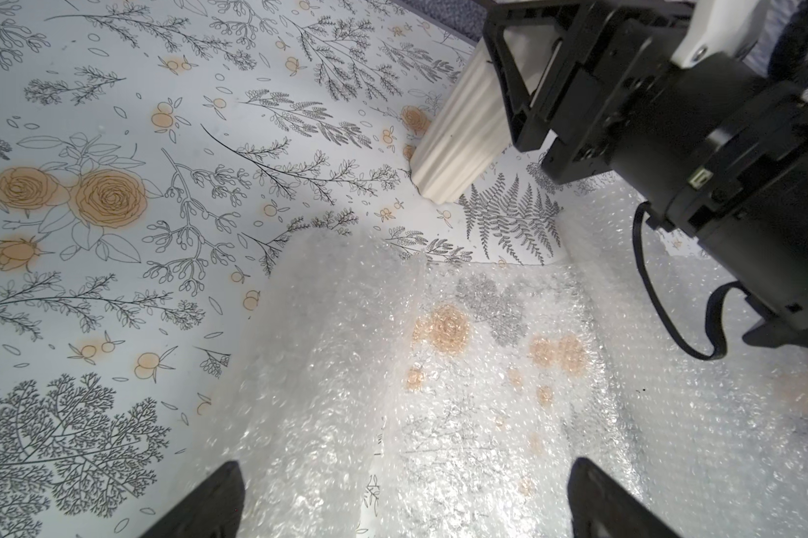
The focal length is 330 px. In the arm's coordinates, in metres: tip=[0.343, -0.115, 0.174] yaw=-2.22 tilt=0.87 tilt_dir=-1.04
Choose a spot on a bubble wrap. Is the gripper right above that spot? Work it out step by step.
Bubble wrap: pixel (296, 418)
Going straight down, the gripper lands at: (335, 443)
Gap right in the image ≈ -0.019 m
Gap up in the image ≈ 0.012 m
Image right, in the arm's axes = (cos(yaw), sin(yaw)) = (cos(-2.22), sin(-2.22)) = (-0.605, -0.797)
Image up, in the arm's axes = (-sin(yaw), cos(yaw)) = (0.797, -0.605)
Move = gap right × image right + gap up × image up = -0.019 × (-0.605, -0.797) + 0.012 × (0.797, -0.605) = (0.021, 0.008) m
New position = tip + move = (0.343, -0.115) + (0.021, 0.008) = (0.364, -0.107) m
Distance to move = √(0.021² + 0.008²) = 0.022 m
Lined up (within 0.02 m)? 0.022 ≥ 0.02, so no
